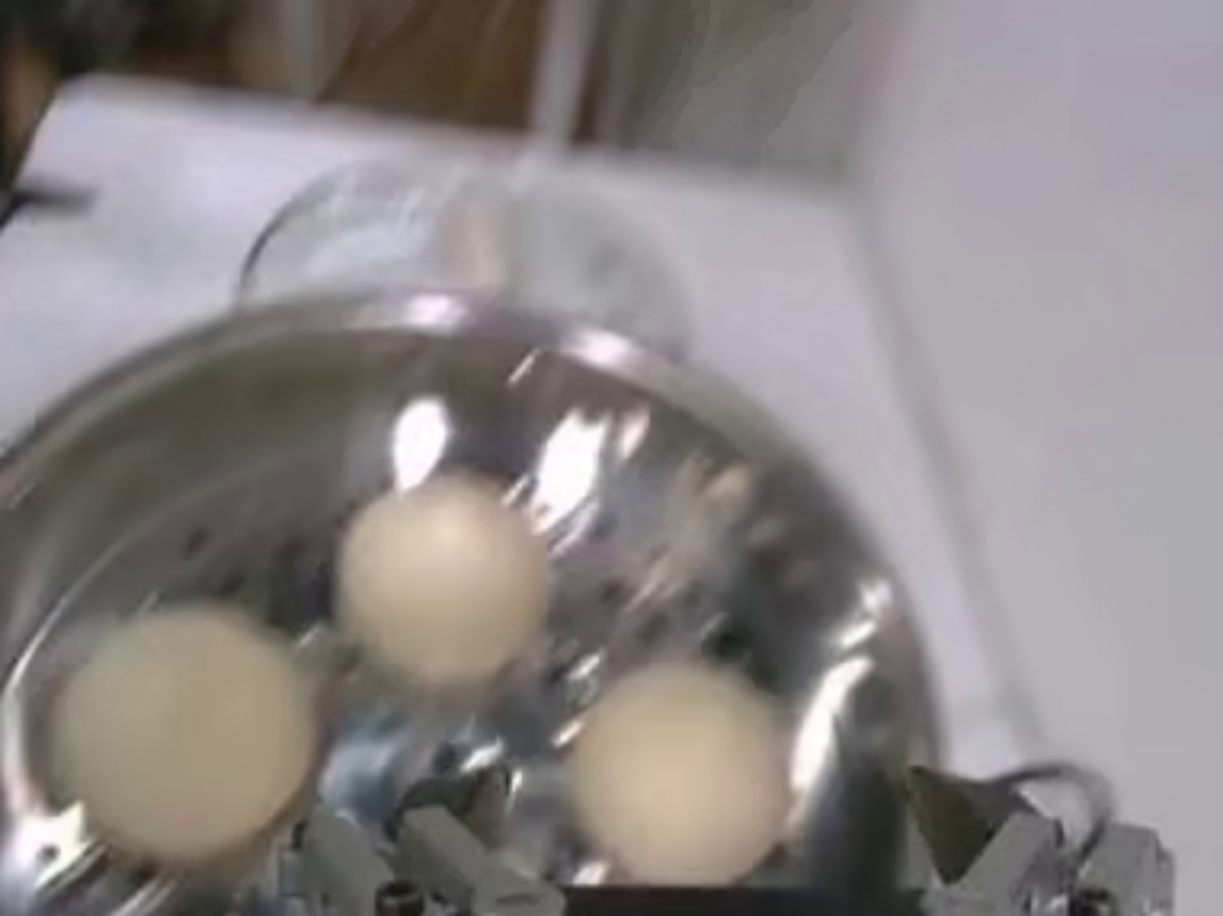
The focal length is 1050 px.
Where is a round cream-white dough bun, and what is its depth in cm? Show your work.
Pixel: (683, 757)
Opposite edges: (571, 775), (785, 775)
Size in pixels = 785 - 571 = 214 px
True size: about 7.1 cm
Distance from the camera = focal length * true size / size in pixels = 1050 * 7.1 / 214 = 34.8 cm
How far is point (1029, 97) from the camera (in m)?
0.634
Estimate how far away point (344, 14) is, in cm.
196.4
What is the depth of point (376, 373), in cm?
39.8
